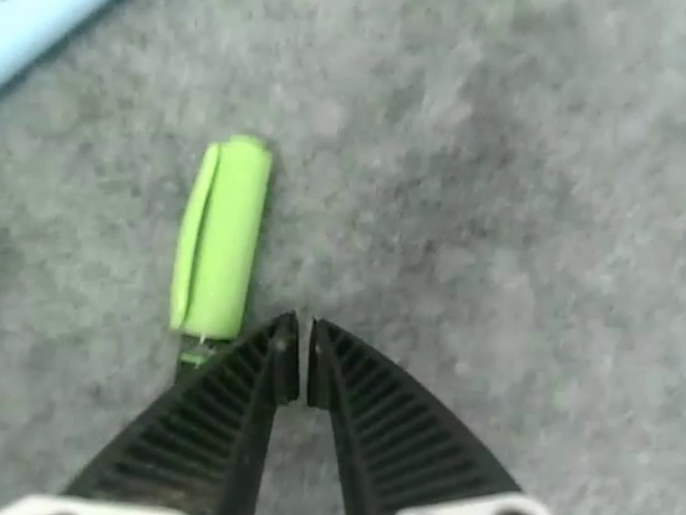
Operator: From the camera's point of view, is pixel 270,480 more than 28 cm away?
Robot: No
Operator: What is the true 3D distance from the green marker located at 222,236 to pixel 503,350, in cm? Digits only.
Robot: 7.5
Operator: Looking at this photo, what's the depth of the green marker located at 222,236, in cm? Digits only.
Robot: 11.3
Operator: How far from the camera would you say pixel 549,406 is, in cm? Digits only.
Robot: 14.5
